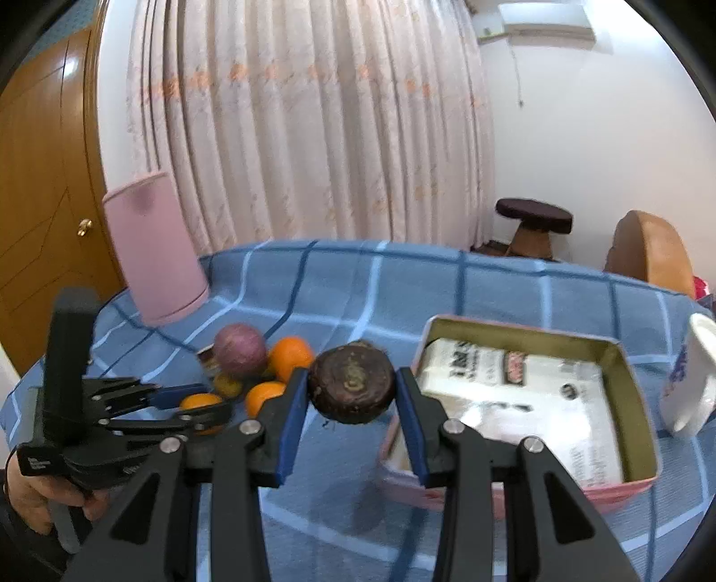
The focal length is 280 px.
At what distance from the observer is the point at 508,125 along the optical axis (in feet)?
5.51

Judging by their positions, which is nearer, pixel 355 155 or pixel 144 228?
pixel 144 228

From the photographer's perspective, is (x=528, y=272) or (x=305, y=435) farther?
(x=528, y=272)

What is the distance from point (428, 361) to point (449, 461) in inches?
7.12

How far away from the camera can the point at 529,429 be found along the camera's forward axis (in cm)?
16.6

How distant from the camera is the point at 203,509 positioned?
0.13 meters

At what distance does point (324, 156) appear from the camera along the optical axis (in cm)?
109.1

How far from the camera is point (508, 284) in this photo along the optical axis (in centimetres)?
27.6

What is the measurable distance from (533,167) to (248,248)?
242.0 centimetres

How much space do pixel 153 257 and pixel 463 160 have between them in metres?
2.06

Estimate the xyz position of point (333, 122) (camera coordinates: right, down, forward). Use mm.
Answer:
(-73, -851, 1062)

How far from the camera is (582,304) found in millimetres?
232

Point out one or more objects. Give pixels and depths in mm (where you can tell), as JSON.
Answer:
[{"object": "dark brown round fruit", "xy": [351, 386], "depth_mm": 106}, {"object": "orange", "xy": [199, 401], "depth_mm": 193}, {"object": "blue checked cloth", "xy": [402, 286], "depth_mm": 317}, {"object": "open tin box", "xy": [640, 429]}]

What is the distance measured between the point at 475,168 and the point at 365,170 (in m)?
1.15

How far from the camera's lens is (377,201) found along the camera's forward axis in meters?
1.32

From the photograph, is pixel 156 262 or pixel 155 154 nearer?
pixel 156 262

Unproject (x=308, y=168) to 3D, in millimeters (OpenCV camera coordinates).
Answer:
(-183, -614, 1100)

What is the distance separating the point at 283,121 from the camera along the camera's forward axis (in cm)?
94.3
